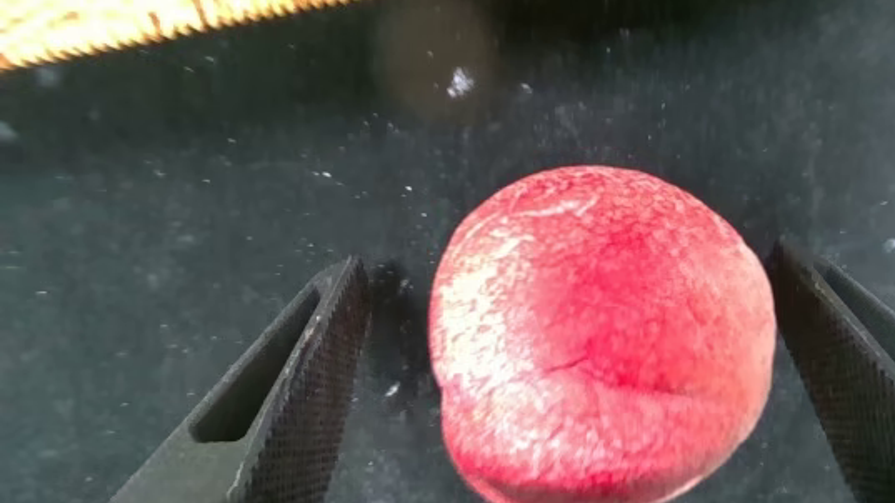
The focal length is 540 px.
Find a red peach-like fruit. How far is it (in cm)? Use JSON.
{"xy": [602, 335], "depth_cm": 7.7}
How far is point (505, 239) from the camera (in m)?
0.09
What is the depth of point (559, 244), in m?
0.08
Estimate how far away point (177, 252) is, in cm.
13.1
